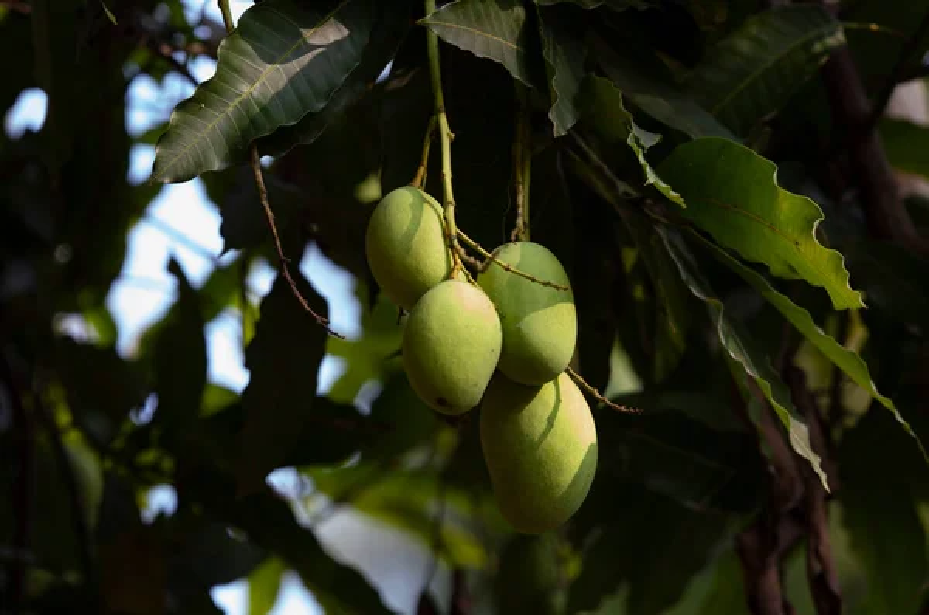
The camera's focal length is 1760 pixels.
1. Camera-to-green leaf seen at (745, 352) range? Measure in cm.
109.7
2. Is the gap between the camera and the spot at pixel (788, 254) smaller than 53 centimetres? Write 1 for yes and 0 for no.
0
3. The fruit stalk seen at (522, 166) — depth? Measure in cm.
107.5
4. How far does the camera sit from the small green mango seen at (538, 451)? Measure in cm.
97.1
